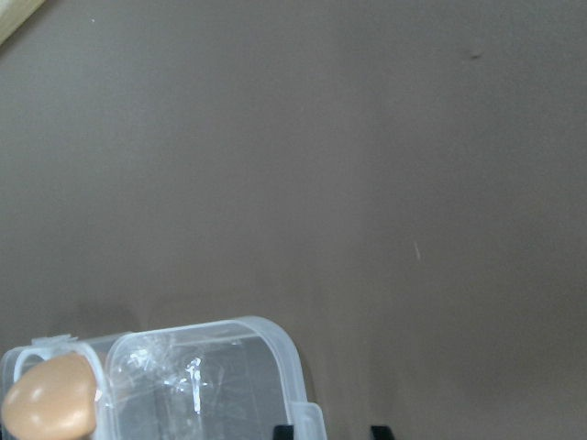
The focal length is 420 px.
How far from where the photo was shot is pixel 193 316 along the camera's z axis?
0.23m

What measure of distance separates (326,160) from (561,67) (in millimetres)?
90

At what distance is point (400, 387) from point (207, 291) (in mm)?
106

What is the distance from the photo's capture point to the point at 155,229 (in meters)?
0.24

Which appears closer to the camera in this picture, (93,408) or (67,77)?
(93,408)

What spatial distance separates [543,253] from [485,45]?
0.07m

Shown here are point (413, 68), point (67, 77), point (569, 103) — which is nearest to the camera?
point (569, 103)

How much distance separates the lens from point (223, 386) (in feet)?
0.68

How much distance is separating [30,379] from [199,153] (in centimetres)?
13.9

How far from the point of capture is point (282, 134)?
19.6 centimetres

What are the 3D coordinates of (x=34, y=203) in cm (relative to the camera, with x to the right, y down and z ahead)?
(-19.1, -1.1, 31.1)

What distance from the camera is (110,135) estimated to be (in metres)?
0.26

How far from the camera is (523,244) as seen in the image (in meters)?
0.14

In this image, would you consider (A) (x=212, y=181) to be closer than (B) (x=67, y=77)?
Yes

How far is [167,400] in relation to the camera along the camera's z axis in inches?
8.57

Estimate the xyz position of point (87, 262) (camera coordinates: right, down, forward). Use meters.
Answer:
(-0.135, 0.029, 0.276)

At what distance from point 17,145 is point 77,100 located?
0.08m

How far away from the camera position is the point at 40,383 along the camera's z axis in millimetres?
203

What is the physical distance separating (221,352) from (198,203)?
7.7 centimetres

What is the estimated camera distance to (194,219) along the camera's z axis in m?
0.23

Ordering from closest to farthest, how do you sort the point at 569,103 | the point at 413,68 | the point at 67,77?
the point at 569,103 → the point at 413,68 → the point at 67,77

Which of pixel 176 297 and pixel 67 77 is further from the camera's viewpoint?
pixel 67 77

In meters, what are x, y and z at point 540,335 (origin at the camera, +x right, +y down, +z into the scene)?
(0.082, 0.039, 0.141)
